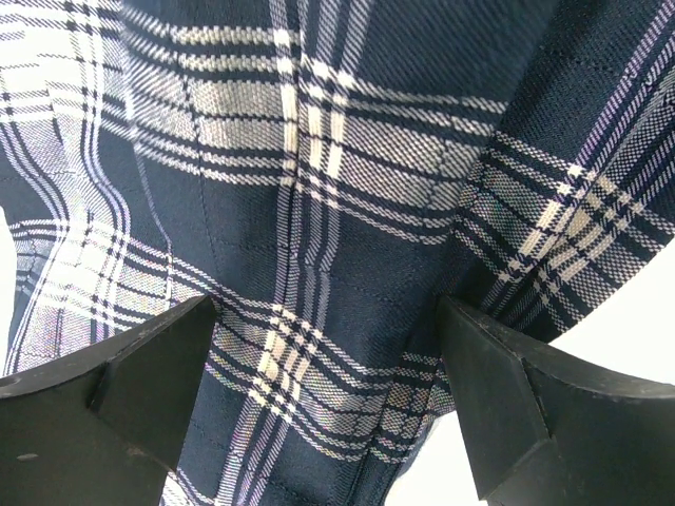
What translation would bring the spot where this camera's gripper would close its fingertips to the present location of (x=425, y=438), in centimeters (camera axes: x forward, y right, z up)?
(0.2, 3.7, -5.0)

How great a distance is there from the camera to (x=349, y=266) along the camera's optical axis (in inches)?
4.86

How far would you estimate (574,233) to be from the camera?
0.116m

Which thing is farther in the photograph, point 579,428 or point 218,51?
point 218,51

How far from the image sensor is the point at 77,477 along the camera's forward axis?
0.246 feet

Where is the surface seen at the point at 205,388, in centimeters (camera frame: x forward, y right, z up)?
(15.2, -5.0, -4.8)

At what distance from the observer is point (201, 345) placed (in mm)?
139

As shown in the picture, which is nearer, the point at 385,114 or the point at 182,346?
the point at 385,114

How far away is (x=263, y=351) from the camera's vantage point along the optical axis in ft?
0.476

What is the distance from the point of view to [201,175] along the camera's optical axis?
0.400ft

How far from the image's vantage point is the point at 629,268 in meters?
0.110

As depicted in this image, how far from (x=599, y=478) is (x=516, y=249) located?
6.6cm

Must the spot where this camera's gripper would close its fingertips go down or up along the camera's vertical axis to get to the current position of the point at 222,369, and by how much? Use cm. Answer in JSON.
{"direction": "down", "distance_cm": 2.4}

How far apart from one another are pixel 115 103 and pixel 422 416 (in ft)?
0.472

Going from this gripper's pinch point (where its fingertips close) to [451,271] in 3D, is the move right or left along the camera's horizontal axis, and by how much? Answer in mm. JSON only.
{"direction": "right", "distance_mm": 40}

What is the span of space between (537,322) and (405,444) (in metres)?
0.062

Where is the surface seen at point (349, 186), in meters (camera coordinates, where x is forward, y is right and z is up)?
(0.110, 0.002, 0.019)

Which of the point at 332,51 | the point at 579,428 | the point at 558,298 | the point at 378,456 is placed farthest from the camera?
the point at 378,456

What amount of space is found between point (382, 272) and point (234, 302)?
0.054 metres

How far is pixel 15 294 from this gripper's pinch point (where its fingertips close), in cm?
13.8

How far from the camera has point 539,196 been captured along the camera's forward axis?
0.109 m

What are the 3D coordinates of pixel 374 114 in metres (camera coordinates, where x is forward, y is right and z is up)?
(0.099, 0.008, 0.035)

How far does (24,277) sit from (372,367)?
15.6 centimetres

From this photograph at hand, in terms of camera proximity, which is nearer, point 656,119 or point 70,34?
point 656,119

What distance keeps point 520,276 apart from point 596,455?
0.215ft

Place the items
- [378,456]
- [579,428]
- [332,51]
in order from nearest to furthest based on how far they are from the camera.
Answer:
[579,428]
[332,51]
[378,456]

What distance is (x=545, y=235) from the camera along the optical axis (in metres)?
0.112
